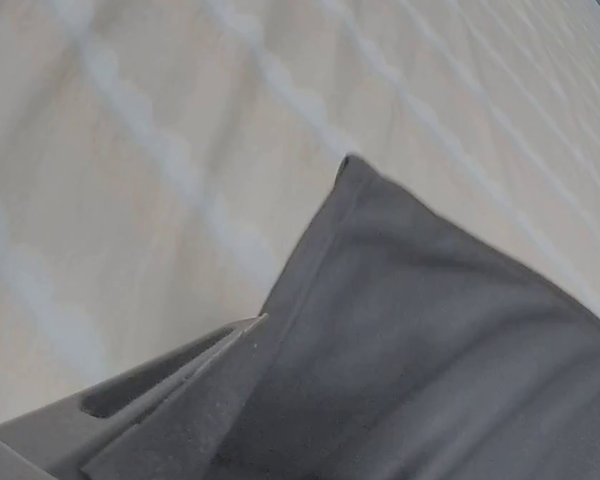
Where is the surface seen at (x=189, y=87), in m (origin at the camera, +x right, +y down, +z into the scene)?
(-0.059, -0.072, 0.182)

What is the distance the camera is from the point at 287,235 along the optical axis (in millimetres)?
186

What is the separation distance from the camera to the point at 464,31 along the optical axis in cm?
29.5

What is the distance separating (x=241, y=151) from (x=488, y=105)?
0.22 m

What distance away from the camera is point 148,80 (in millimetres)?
175

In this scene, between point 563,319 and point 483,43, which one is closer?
point 563,319

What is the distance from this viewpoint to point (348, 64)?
0.22 metres

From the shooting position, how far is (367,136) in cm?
21.8

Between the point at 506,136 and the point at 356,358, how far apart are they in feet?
0.75

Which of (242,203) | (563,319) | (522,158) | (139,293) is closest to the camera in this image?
(139,293)

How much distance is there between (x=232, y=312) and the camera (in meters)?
0.17

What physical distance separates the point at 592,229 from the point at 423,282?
240 millimetres

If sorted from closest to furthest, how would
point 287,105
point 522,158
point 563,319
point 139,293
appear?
point 139,293 → point 287,105 → point 563,319 → point 522,158

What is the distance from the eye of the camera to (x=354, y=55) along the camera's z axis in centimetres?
23.0

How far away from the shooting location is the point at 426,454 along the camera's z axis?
17.0cm

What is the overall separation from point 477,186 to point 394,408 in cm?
16.1

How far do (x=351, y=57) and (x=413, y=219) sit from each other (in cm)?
11.6

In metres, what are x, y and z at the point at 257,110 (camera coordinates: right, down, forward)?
(-0.025, -0.066, 0.194)

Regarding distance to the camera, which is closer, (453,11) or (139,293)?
(139,293)

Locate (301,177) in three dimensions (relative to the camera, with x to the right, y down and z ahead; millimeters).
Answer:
(0, -32, 195)

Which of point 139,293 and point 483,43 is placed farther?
point 483,43

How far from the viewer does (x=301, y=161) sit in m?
0.20

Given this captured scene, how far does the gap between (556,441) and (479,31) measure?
0.37 m
